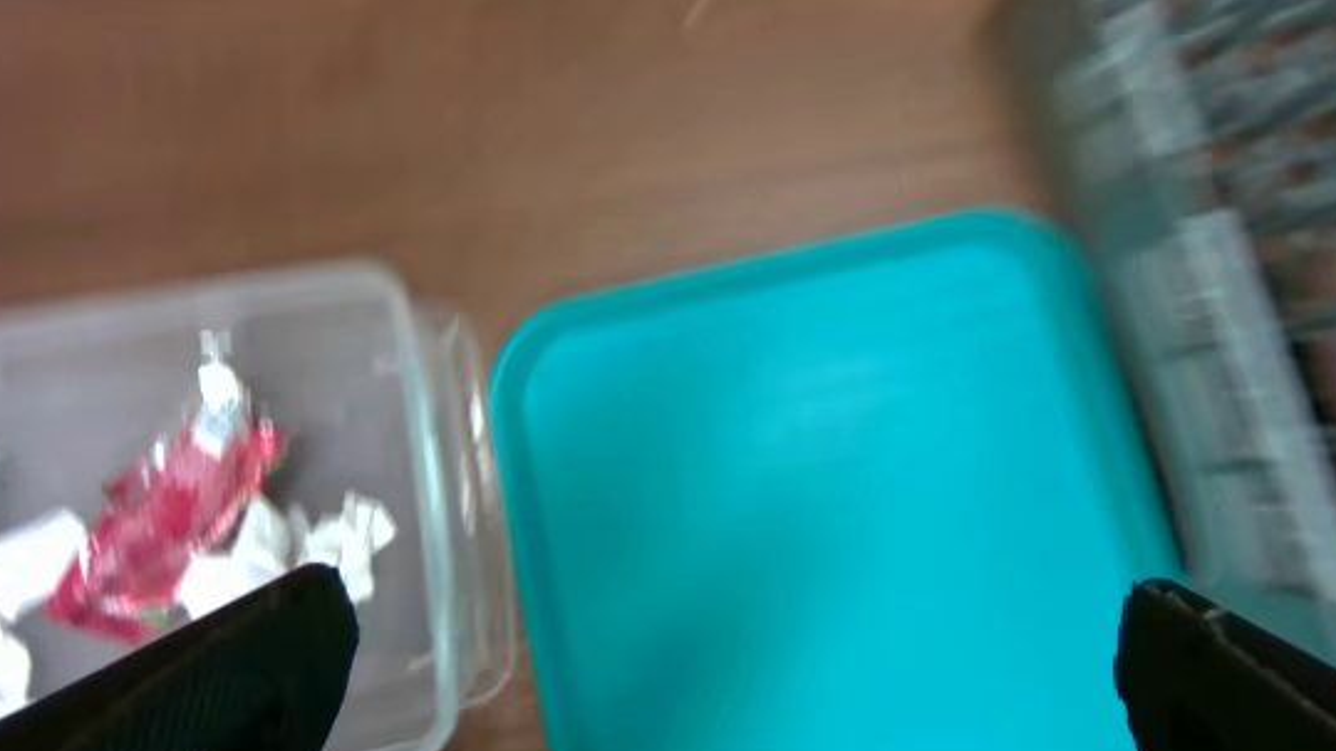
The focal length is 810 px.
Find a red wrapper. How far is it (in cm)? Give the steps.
Position in the image: (182, 494)
Edges: (84, 628), (246, 396)
Apparent span = sqrt((246 - 84)^2 + (628 - 396)^2) = 283 px
True span: about 12.1 cm
Distance = focal length * true span / apparent span = 810 * 12.1 / 283 = 34.6 cm
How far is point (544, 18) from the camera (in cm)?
45.0
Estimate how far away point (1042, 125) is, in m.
0.422
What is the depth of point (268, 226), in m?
0.420
